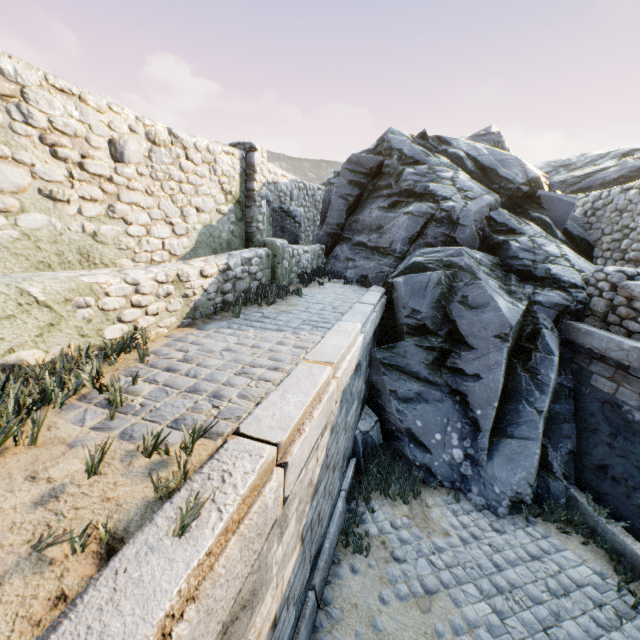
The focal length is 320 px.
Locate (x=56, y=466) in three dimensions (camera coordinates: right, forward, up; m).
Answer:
(-1.71, 2.07, -0.95)

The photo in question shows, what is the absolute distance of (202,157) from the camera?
5.87 meters

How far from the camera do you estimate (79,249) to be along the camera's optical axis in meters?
4.00

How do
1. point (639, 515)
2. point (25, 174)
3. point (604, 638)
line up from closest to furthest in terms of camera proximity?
1. point (25, 174)
2. point (604, 638)
3. point (639, 515)

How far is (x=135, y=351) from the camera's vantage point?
383 centimetres

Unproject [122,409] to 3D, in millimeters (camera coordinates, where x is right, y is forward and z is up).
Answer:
(-1672, 2709, -758)

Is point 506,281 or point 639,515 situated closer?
point 639,515

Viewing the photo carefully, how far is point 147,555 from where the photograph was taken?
57.2 inches

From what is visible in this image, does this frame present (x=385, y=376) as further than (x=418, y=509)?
Yes

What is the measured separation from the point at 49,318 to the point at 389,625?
537 centimetres

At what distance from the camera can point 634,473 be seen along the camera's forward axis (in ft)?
17.6

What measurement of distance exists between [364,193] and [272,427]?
9.62 metres

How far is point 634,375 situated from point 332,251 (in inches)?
324

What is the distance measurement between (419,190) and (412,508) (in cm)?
737

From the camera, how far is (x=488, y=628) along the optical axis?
4195 millimetres

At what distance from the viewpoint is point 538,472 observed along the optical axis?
248 inches

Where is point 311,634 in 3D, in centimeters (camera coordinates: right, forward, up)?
(-11, 399, -392)

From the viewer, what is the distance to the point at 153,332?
167 inches

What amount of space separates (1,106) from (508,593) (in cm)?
850

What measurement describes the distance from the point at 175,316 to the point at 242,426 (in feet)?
9.26

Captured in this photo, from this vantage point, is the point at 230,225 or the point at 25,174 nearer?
the point at 25,174

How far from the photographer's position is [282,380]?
3125 mm

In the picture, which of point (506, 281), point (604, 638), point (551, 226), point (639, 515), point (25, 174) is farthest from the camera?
point (551, 226)
